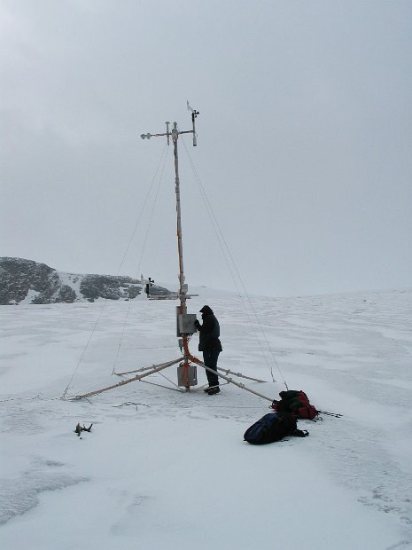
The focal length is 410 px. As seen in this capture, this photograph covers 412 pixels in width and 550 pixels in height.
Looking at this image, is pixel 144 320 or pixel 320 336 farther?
pixel 144 320

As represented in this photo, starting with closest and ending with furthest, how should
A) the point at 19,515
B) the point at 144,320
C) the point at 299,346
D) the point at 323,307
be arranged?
the point at 19,515
the point at 299,346
the point at 144,320
the point at 323,307

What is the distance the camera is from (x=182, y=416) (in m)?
6.40

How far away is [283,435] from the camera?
18.0 ft

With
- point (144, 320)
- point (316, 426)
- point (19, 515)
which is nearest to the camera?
point (19, 515)

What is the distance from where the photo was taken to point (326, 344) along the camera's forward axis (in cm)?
1470

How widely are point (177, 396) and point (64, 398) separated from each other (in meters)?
2.09

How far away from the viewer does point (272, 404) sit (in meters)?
6.98

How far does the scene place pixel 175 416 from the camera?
6.40 meters

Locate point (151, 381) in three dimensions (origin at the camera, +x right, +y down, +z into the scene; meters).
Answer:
(-1.25, 2.40, 9.30)

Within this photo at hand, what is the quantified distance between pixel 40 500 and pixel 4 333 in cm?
1467

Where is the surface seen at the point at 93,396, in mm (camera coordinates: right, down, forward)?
(-2077, 2248, 7562)

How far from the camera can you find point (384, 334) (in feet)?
54.4

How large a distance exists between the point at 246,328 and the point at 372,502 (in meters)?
15.4

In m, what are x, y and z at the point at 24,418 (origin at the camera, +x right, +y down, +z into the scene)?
(-2.56, 2.02, 5.79)

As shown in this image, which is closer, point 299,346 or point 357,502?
point 357,502

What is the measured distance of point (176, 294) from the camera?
8.60 m

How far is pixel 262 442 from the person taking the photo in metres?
5.18

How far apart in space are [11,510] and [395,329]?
17.7 m

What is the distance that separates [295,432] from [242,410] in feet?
5.22

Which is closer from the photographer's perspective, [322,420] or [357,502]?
[357,502]

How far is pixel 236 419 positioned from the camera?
6449mm

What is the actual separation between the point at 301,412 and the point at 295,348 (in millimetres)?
7724
